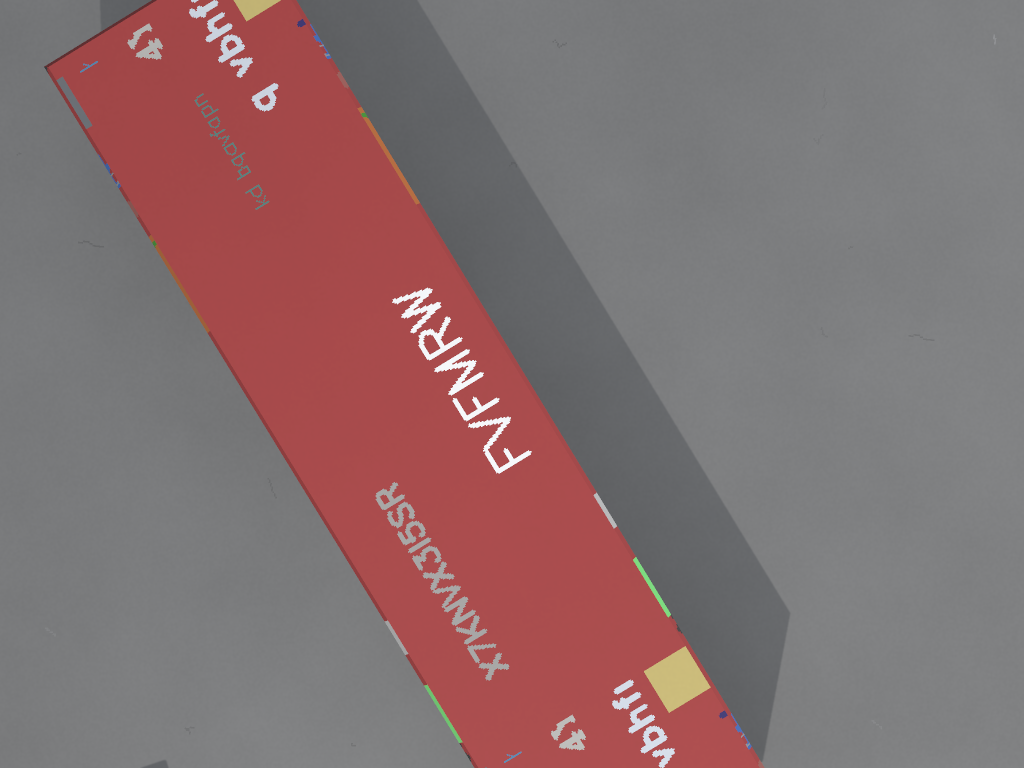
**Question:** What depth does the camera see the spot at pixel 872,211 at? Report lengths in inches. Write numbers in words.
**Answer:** eleven inches

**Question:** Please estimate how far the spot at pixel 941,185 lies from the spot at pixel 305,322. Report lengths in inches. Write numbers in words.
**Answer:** five inches

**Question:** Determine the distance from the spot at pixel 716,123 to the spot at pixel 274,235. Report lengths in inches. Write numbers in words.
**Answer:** four inches

